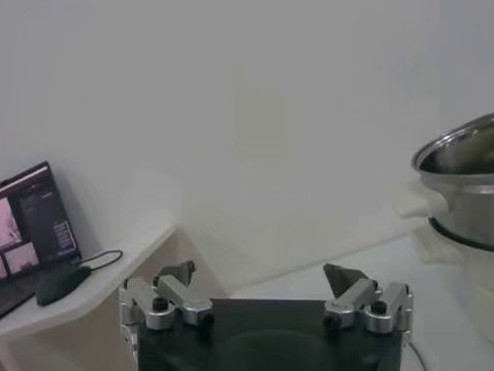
The width across the cream-white oblong cover handle works out to 0.054 meters.
From the lens, the cream-white oblong cover handle is about 0.347 meters away.
